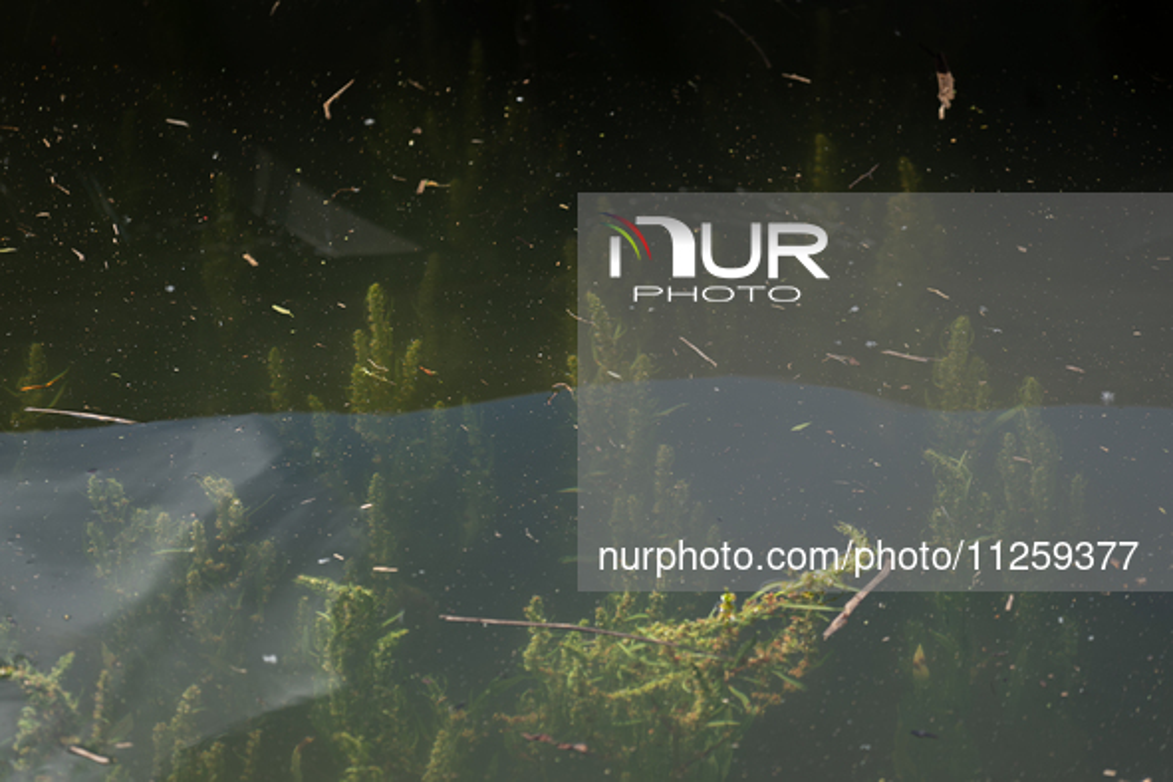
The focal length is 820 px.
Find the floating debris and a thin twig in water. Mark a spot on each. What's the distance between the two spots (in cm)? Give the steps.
Floating debris: pixel (80, 415), depth ≈ 84.6 cm
Thin twig in water: pixel (574, 632), depth ≈ 82.3 cm
Gap in the image plane ≈ 55.3 cm
Depth gap = 84.6 - 82.3 = 2.3 cm
Distance = sqrt(gap in the image plane^2 + depth gap^2) = sqrt(55.3^2 + 2.3^2) = 55.3 cm
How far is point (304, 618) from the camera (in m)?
0.826
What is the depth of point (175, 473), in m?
0.837
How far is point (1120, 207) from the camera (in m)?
0.816
